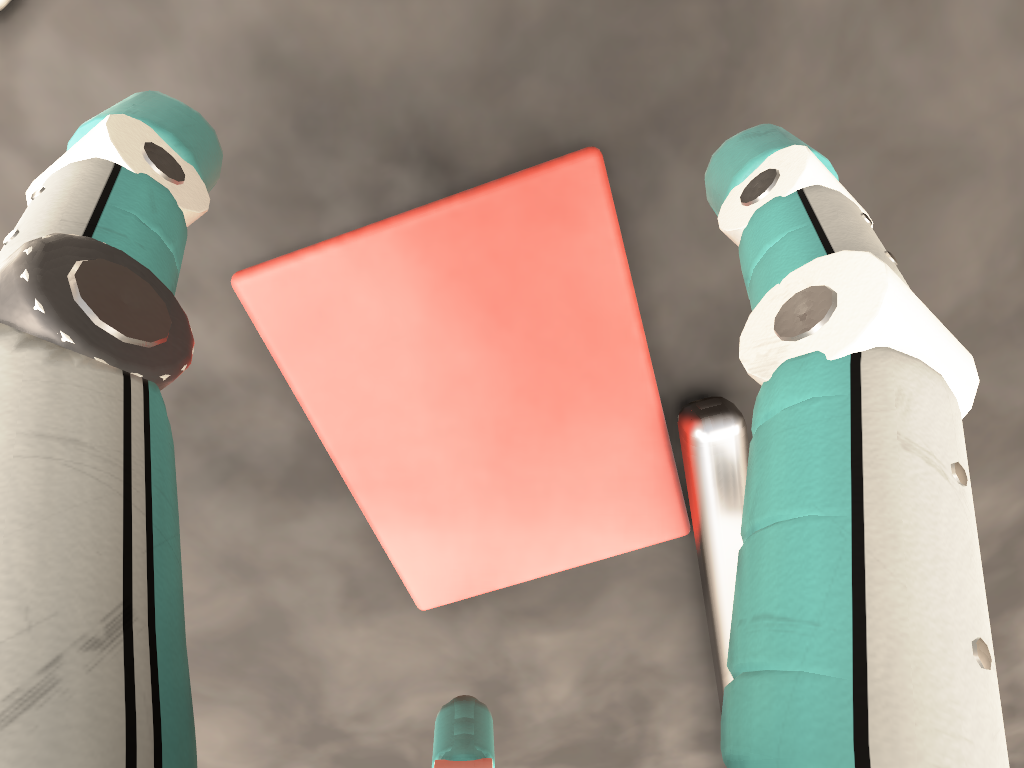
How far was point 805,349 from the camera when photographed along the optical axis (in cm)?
6.0

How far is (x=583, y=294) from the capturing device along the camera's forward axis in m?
0.15

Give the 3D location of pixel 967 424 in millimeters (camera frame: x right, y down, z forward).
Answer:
(149, 13, 187)

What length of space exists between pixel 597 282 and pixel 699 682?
183mm

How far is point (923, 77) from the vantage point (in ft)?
0.46

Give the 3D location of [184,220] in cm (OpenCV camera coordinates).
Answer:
(-4.7, -2.3, 8.1)

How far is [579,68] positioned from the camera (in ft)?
0.44

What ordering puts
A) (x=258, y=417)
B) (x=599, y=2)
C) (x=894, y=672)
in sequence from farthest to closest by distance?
(x=258, y=417) > (x=599, y=2) > (x=894, y=672)

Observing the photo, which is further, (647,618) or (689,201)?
(647,618)

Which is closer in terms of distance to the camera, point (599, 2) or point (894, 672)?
point (894, 672)

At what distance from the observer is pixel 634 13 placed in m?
0.13

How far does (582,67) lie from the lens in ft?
0.44

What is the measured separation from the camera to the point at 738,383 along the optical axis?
0.17m

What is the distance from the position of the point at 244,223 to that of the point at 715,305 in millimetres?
128

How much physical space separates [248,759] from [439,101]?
0.27 meters

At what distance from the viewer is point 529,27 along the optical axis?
13.0cm

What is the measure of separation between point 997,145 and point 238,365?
0.21 metres

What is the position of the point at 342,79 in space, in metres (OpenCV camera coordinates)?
(-0.039, -0.070, 0.132)

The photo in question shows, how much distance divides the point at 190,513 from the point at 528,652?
5.24 inches

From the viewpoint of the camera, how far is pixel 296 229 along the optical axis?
0.15m

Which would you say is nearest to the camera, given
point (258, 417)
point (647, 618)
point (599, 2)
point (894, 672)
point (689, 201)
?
point (894, 672)

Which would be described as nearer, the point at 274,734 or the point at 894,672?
the point at 894,672

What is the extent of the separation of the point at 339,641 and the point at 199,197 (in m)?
0.18
